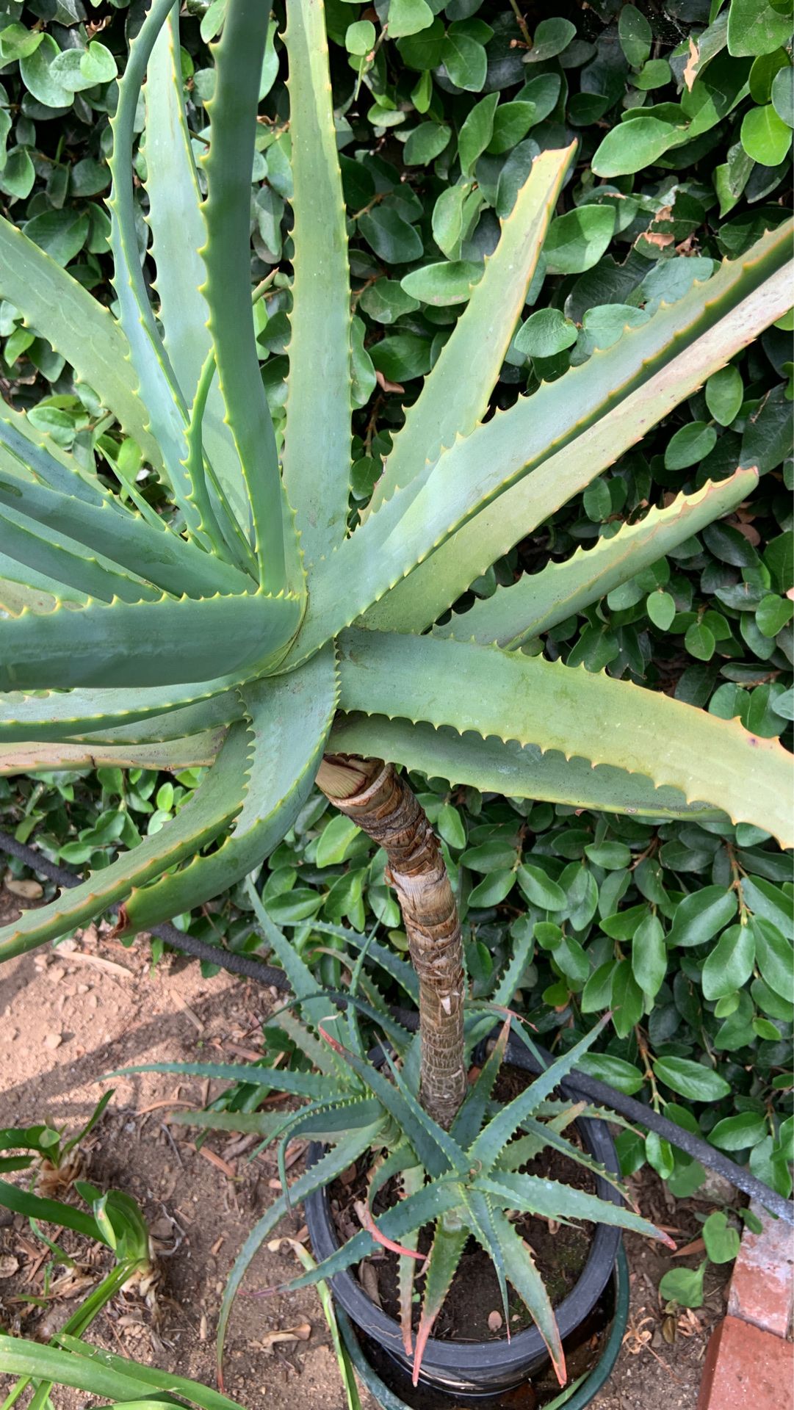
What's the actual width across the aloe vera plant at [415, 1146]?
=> Approximately 41.7 cm.
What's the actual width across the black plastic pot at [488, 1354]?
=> Approximately 25.2 cm.
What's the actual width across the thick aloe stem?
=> Approximately 3.2 cm.
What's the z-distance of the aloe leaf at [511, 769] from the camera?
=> Approximately 58.9 cm.
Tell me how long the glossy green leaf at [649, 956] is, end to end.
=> Approximately 7.1 cm.
